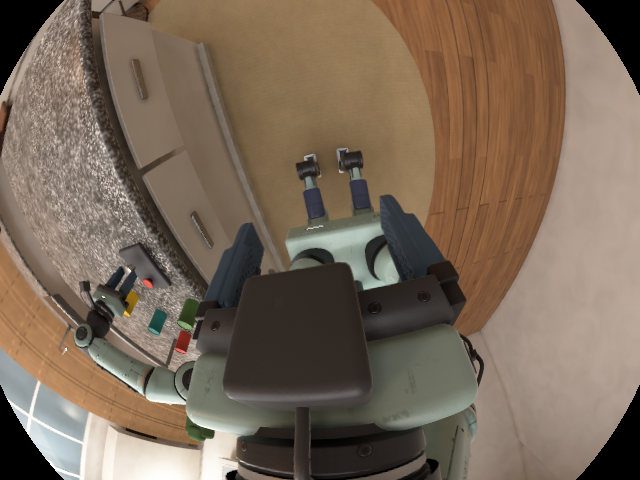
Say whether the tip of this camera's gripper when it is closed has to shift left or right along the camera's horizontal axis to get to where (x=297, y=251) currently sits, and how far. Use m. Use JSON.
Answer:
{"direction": "left", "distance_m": 0.069}

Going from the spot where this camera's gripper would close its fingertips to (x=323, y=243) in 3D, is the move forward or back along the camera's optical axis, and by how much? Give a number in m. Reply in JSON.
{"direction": "forward", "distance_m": 0.488}

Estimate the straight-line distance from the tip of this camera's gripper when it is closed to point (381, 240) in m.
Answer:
0.49

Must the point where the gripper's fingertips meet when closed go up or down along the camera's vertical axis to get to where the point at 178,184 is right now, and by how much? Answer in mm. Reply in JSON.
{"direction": "up", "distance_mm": 167}

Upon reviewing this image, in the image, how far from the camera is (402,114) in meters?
1.05

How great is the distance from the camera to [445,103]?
98.9 cm

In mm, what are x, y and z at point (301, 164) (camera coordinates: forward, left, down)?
(846, 78, -316)

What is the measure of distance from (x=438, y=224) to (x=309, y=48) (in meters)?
1.57

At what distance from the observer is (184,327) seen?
21.11 inches

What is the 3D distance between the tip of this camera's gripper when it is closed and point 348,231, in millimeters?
479

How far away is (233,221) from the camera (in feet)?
3.52

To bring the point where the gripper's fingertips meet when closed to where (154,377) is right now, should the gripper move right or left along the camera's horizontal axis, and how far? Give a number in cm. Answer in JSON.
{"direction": "left", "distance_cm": 30.2}

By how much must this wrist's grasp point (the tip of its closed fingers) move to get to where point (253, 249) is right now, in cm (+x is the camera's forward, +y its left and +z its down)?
(-1.1, 4.6, 1.9)

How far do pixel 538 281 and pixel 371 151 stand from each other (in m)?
2.88

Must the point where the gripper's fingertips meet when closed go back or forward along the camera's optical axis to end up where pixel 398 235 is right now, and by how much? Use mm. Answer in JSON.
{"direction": "back", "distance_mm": 49}

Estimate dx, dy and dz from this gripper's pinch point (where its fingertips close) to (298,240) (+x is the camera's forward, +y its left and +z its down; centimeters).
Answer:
(48.5, 6.4, 1.4)

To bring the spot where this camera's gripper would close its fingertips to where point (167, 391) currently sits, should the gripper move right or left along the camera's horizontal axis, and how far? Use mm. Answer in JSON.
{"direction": "left", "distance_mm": 272}

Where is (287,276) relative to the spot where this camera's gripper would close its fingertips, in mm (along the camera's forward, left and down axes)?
(-102, 7, 22)

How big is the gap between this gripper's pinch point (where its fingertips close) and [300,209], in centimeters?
130.0

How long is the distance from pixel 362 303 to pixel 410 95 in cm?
136.8
